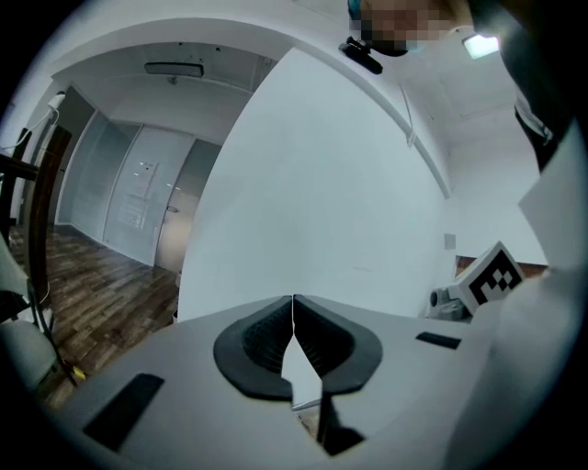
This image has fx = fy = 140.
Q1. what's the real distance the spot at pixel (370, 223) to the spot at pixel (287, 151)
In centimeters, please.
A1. Estimated: 47.5 cm.

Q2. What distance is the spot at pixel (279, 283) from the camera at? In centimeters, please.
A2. Its depth is about 44.1 cm.

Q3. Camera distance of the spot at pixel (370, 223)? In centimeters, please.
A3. About 59.0 cm from the camera.

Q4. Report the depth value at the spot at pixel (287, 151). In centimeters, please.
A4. It's roughly 44.2 cm from the lens.

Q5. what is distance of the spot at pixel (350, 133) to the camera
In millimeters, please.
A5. Somewhere near 547 mm.

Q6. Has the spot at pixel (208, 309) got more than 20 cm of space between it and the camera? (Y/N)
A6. Y

